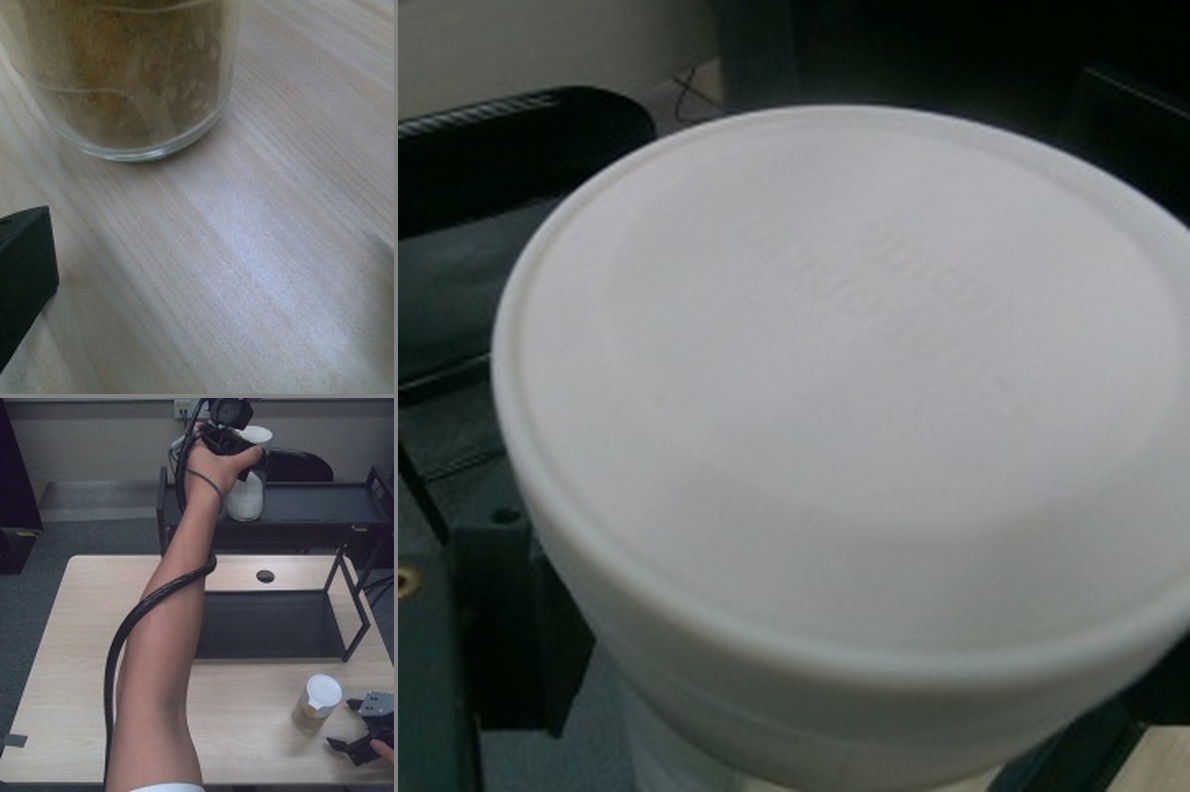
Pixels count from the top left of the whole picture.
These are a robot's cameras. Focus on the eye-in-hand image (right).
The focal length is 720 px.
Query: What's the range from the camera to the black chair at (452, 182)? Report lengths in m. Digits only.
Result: 0.728
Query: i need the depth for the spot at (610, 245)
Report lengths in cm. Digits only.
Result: 8.1
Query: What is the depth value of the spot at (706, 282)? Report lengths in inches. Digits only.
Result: 3.1
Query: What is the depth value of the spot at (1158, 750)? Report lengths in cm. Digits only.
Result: 45.3
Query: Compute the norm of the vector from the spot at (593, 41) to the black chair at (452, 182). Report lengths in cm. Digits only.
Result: 83.1
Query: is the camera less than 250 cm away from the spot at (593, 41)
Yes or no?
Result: yes
